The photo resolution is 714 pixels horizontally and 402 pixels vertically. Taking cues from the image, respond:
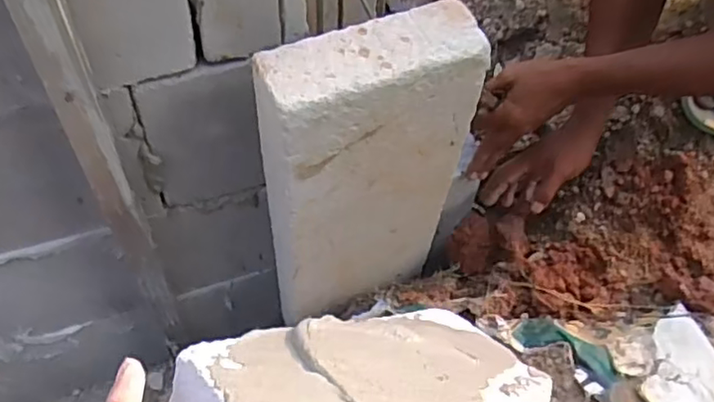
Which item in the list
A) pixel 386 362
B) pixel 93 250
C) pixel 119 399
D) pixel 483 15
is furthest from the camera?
pixel 483 15

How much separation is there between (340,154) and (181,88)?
0.155m

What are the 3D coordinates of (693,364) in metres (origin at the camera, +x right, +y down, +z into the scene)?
(0.352, 0.172, 0.665)

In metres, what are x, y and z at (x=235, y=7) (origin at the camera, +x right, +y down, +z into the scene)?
(-0.101, -0.160, 0.524)

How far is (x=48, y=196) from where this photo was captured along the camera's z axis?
610mm

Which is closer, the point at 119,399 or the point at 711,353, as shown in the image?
the point at 119,399

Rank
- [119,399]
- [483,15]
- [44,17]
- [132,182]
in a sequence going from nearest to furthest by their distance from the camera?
1. [119,399]
2. [44,17]
3. [132,182]
4. [483,15]

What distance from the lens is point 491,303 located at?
29.41 inches

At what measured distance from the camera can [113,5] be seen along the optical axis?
48.5 cm

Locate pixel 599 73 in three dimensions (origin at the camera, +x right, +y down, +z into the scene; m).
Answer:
(0.267, -0.140, 0.701)

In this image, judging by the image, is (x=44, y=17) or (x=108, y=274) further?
(x=108, y=274)

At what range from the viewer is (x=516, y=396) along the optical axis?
1.133 ft

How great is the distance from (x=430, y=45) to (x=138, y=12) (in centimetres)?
24.2

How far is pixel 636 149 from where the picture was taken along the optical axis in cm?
87.8

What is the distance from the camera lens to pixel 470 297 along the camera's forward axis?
800 mm

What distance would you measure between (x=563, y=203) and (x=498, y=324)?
0.231 meters

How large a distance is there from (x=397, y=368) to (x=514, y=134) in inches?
19.50

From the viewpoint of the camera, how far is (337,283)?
80.4 centimetres

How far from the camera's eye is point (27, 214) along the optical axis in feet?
2.023

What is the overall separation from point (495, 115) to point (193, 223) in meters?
0.377

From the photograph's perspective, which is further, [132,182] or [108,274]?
[108,274]

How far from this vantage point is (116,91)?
1.771 feet

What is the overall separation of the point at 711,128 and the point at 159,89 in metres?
0.724
